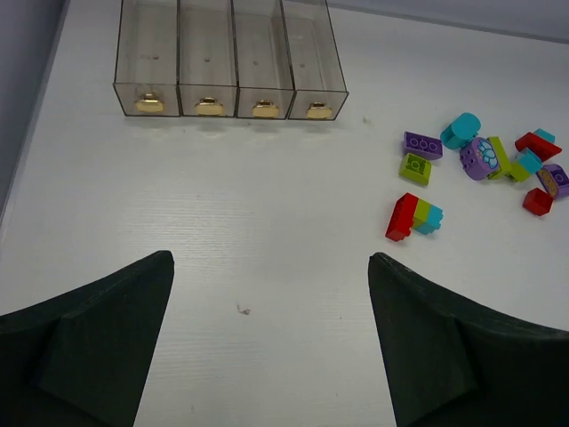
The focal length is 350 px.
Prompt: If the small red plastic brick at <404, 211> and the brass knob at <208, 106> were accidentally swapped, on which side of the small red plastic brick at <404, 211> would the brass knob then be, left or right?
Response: right

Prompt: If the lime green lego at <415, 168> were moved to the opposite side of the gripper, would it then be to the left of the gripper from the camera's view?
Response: yes

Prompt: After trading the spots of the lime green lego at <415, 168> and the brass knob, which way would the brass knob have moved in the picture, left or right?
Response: right

